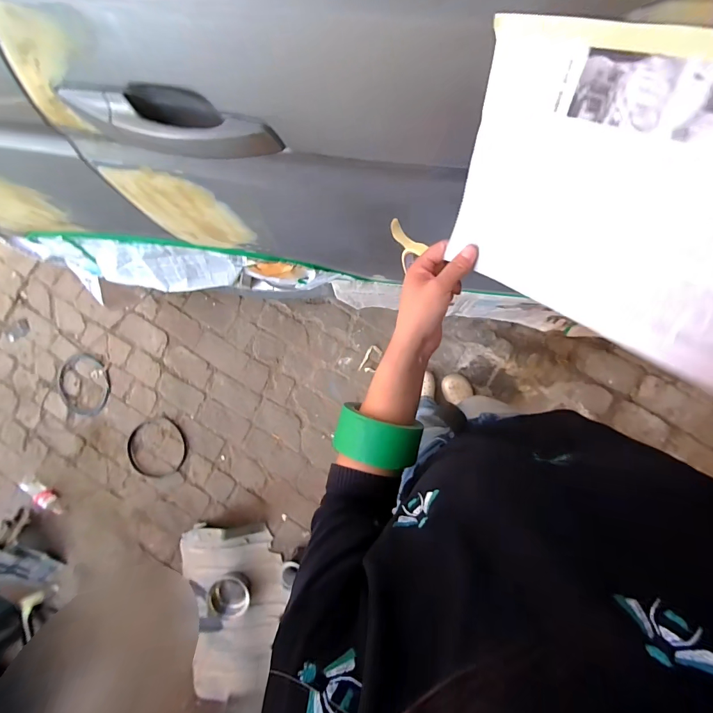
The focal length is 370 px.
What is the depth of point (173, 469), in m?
1.655
